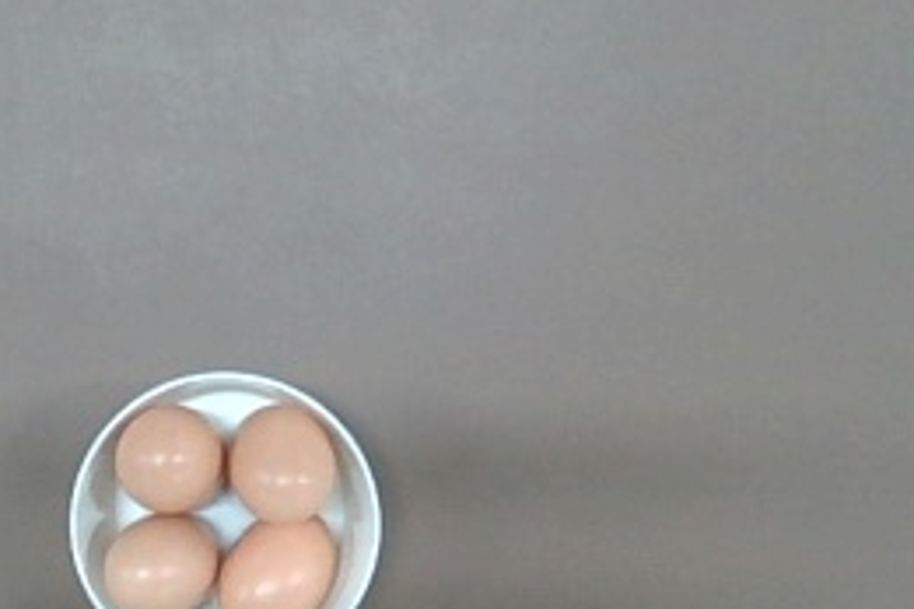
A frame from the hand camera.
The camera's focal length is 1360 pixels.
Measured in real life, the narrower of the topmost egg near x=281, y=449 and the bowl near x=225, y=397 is the topmost egg.
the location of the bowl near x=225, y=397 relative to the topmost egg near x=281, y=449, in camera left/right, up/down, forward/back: 0.022 metres to the left, 0.019 metres up and 0.029 metres forward
